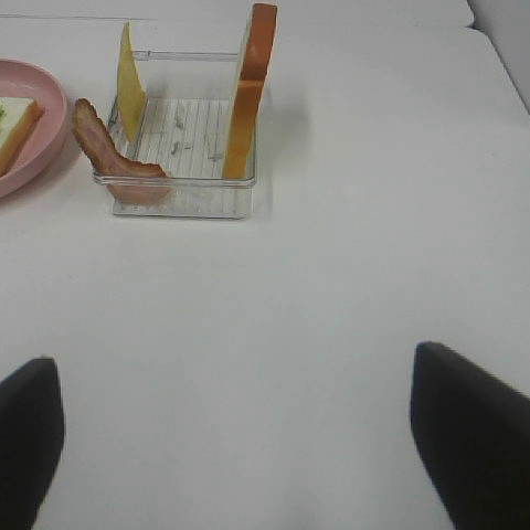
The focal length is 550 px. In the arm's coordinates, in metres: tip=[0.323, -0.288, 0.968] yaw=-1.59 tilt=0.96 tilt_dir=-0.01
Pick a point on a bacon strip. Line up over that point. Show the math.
Bacon strip: at (94, 140)
Spot straight below the gripper: below the image
Gap right in the image ~ -0.102 m
Gap up in the image ~ 0.274 m
Image right, in the arm's axes = (cos(yaw), sin(yaw)) = (cos(-1.59), sin(-1.59)) = (-0.019, -1.000)
Image up, in the arm's axes = (-sin(yaw), cos(yaw)) = (1.000, -0.019)
Move = gap right * image right + gap up * image up = -0.102 * (-0.019, -1.000) + 0.274 * (1.000, -0.019) = (0.276, 0.097) m
Goal = tip + move = (0.323, -0.288) + (0.276, 0.097) = (0.599, -0.191) m
Length of the move = sqrt(0.276**2 + 0.097**2) = 0.293 m
Lined up already (within 0.02 m)? 0.293 >= 0.02, so no
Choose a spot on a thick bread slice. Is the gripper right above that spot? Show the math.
Thick bread slice: at (256, 46)
Spot straight below the gripper: below the image
Gap right in the image ~ 0.025 m
Gap up in the image ~ 0.323 m
Image right, in the arm's axes = (cos(yaw), sin(yaw)) = (cos(-1.59), sin(-1.59)) = (-0.019, -1.000)
Image up, in the arm's axes = (-sin(yaw), cos(yaw)) = (1.000, -0.019)
Move = gap right * image right + gap up * image up = 0.025 * (-0.019, -1.000) + 0.323 * (1.000, -0.019) = (0.323, -0.031) m
Goal = tip + move = (0.323, -0.288) + (0.323, -0.031) = (0.646, -0.319) m
Length of the move = sqrt(0.323**2 + (-0.031)**2) = 0.324 m
Lined up (within 0.02 m)? 0.324 >= 0.02, so no
